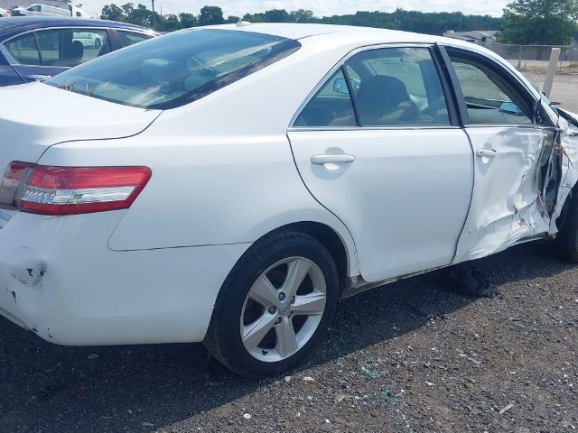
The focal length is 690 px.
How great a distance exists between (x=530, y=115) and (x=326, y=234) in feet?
6.62

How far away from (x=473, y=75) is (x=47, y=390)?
10.5ft

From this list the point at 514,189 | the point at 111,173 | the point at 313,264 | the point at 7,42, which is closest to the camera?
the point at 111,173

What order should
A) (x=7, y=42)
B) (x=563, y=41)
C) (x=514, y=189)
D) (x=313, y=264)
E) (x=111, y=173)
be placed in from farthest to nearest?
(x=563, y=41) → (x=7, y=42) → (x=514, y=189) → (x=313, y=264) → (x=111, y=173)

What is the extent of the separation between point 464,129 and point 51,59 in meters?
4.88

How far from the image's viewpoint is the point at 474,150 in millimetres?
4091

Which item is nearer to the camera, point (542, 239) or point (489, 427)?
point (489, 427)

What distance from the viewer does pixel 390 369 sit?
12.0ft

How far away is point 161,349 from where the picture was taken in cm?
371

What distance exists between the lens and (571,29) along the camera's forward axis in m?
72.8

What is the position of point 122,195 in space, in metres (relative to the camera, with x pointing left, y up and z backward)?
(0.67, 0.09, -2.76)

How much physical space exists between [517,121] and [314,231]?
74.9 inches

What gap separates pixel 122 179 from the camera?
2766 millimetres

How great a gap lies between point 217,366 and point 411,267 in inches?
49.1

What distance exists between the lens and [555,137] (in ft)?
15.7

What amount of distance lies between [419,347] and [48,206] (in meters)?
2.25

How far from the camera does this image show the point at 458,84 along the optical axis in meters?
4.17

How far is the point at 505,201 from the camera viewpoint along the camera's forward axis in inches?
175

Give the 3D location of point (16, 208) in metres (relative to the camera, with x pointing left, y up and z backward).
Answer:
(1.13, 0.03, -2.82)

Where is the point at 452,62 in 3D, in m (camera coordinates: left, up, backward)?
(-0.99, 0.93, -4.20)

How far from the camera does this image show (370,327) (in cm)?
414

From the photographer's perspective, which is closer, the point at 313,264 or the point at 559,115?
the point at 313,264

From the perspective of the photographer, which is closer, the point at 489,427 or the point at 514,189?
the point at 489,427
